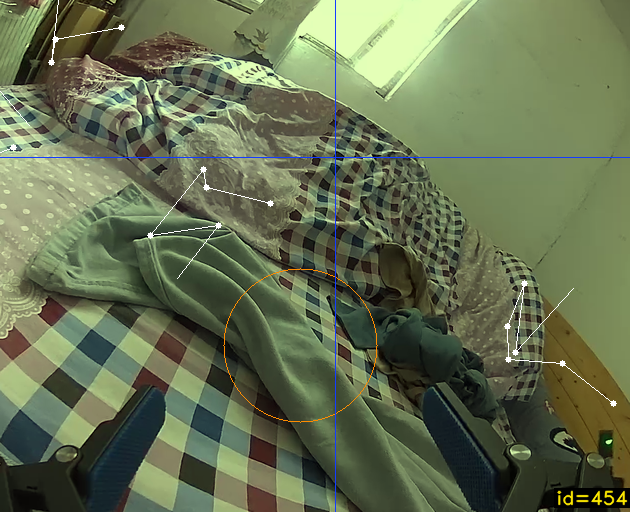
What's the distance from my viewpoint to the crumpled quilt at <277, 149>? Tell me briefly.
Around 0.632 metres.
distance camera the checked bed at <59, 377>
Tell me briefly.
The depth is 0.129 metres.
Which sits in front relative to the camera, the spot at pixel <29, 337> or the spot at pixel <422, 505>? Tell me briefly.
The spot at pixel <29, 337>.
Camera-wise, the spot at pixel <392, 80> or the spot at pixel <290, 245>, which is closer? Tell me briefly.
The spot at pixel <290, 245> is in front.
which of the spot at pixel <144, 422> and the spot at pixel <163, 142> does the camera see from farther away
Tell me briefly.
The spot at pixel <163, 142>.
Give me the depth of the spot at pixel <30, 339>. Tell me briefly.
Around 0.130 metres.
